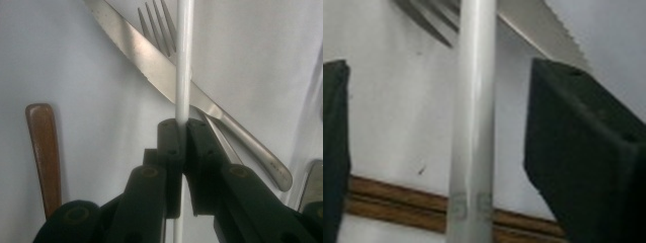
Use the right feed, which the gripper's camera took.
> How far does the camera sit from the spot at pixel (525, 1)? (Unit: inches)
6.5 inches.
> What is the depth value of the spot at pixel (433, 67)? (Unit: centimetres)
17.7 centimetres.
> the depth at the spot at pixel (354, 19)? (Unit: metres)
0.173 metres.
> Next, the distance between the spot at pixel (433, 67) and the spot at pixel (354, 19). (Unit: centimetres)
3.4 centimetres.
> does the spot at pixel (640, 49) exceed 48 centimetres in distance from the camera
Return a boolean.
False
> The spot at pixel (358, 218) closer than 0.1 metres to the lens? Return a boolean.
False
